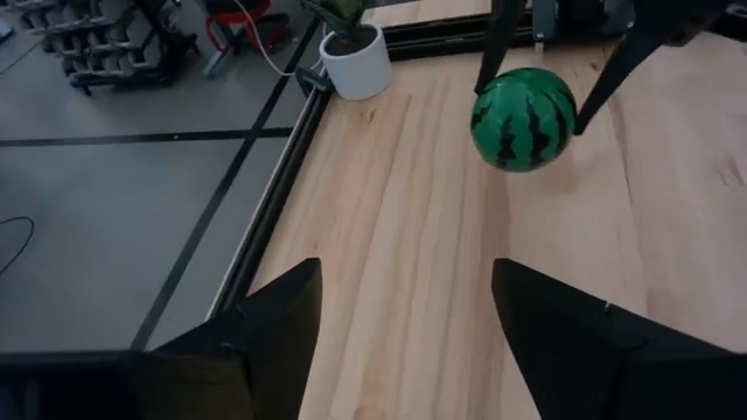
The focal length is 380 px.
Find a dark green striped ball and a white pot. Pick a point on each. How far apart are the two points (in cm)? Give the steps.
Dark green striped ball: pixel (525, 104), depth ≈ 19.8 cm
White pot: pixel (358, 71), depth ≈ 53.6 cm
Offset across the image ≈ 17.7 cm
Depth offset = 53.6 − 19.8 = 33.8 cm
Distance = √(offset across the image² + depth offset²) = √(17.7² + 33.8²) = 38.2 cm
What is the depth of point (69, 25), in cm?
239.8
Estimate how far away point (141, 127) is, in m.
2.422
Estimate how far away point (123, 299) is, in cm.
160.1
